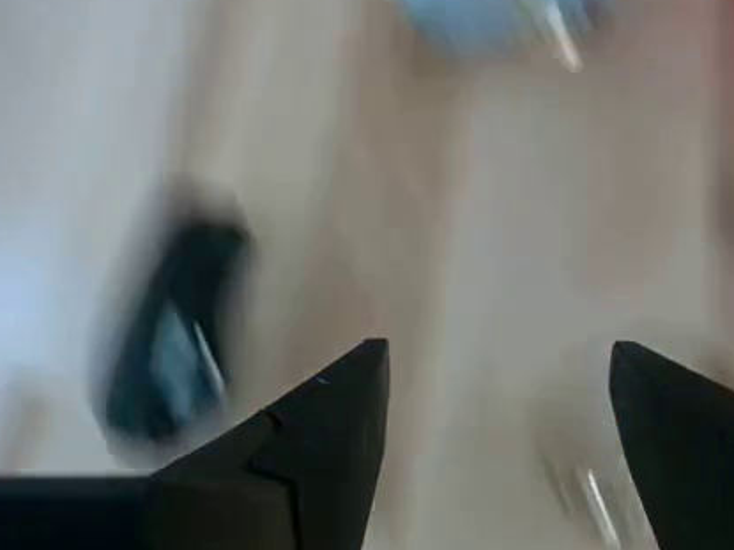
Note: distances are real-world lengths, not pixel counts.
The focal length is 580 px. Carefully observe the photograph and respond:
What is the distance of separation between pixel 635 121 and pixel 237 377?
6.12 inches

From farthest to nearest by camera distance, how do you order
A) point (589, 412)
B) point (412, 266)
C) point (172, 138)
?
point (172, 138) → point (412, 266) → point (589, 412)

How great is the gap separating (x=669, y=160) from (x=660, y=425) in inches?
5.02

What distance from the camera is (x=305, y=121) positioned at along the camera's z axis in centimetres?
20.5

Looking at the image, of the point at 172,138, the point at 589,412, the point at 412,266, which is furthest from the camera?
the point at 172,138

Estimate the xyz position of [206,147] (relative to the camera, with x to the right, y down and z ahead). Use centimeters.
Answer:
(-5.5, -4.5, 21.0)

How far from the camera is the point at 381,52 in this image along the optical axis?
20.5 cm

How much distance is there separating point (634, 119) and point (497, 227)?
0.060 m

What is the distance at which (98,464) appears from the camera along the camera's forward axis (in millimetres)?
193

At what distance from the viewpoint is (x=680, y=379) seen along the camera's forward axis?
0.079 meters

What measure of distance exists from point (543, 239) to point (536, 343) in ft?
0.111

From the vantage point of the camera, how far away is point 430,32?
7.98 inches

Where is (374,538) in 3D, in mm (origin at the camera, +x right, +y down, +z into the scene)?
(3, 78, 172)

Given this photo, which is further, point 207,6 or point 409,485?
point 207,6

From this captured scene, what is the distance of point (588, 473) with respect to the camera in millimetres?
163

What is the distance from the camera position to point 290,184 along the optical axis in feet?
0.658

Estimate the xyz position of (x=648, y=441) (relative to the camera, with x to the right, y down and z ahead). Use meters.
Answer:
(0.043, 0.026, 0.084)

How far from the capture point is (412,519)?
0.559ft

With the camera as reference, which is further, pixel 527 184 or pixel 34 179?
pixel 34 179

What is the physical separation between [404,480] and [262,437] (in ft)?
0.370

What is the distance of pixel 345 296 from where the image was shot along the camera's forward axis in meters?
0.189

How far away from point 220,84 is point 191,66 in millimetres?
14
